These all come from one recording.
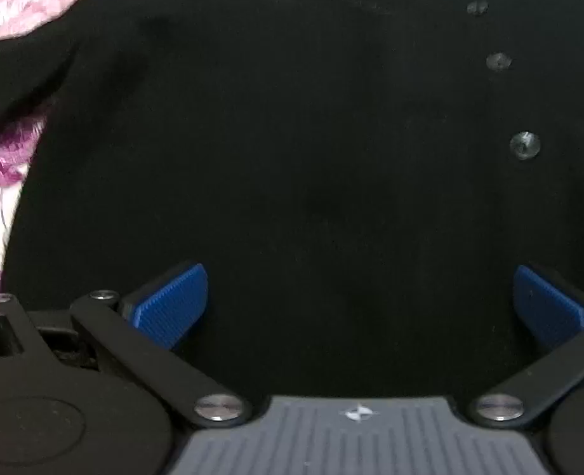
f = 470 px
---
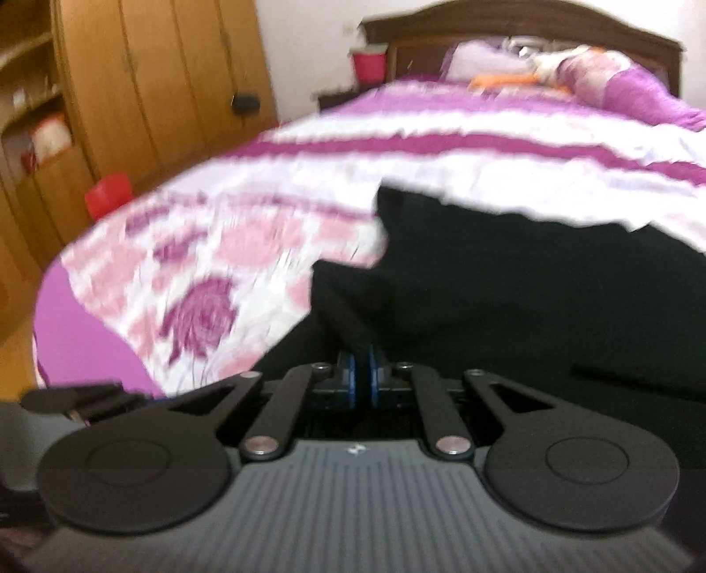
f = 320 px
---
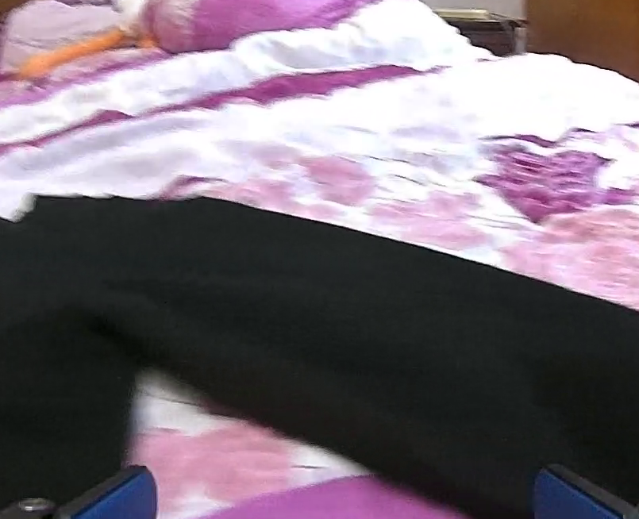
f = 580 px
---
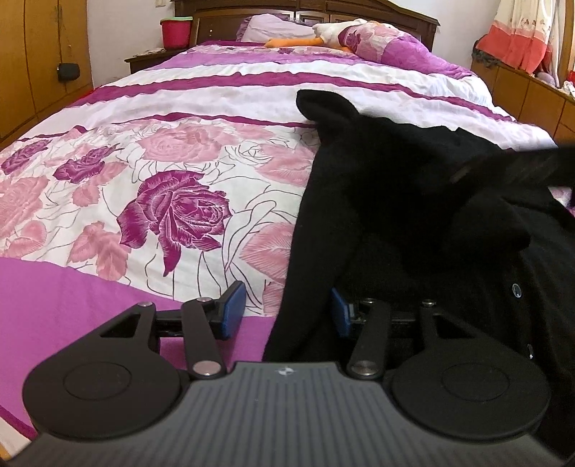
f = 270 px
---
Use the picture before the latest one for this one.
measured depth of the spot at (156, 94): 75.1 cm
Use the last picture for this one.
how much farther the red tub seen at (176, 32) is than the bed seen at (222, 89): 104.3 cm
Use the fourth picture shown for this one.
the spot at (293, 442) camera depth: 3.8 cm
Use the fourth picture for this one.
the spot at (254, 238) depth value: 17.9 cm
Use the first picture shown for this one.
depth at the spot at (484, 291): 14.5 cm
